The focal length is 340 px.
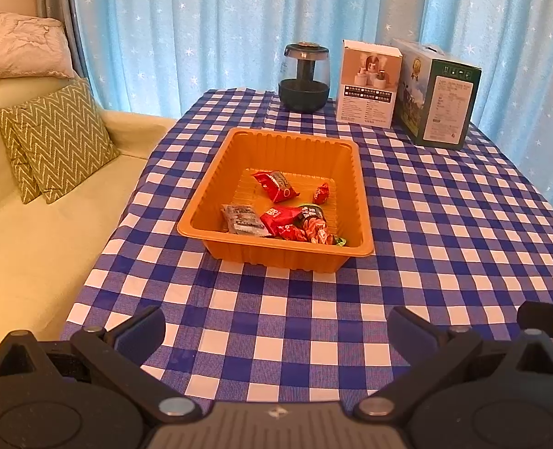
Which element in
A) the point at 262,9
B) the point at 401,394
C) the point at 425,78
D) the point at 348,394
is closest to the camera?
the point at 401,394

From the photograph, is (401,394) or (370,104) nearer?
(401,394)

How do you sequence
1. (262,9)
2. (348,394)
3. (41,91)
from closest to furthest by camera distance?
(348,394), (262,9), (41,91)

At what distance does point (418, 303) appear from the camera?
0.380 m

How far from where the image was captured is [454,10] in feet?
2.446

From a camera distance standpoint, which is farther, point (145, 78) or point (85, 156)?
point (145, 78)

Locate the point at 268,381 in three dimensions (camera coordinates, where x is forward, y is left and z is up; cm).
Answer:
(30.2, 0.7, -14.9)

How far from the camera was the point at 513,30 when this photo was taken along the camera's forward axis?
0.725m

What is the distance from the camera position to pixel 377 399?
61 millimetres

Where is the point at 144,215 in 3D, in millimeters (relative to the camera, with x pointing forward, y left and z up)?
(477, 195, 13)

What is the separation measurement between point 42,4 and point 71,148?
2.748 ft

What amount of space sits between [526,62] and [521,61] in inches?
0.64

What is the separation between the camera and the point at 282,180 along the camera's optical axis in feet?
1.658

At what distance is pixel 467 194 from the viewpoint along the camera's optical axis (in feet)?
1.861

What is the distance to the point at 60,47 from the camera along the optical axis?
3.447 ft

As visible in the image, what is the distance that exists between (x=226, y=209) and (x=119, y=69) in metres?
1.206

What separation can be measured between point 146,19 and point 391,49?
94.5 cm

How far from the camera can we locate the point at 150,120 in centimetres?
119.5

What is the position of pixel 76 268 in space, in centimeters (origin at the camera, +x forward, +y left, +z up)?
(83.5, 56.1, -12.4)

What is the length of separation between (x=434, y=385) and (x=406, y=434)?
0.017m

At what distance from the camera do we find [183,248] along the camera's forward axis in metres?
0.433

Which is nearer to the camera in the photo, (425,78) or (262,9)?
(425,78)

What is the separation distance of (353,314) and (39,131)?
1.178m
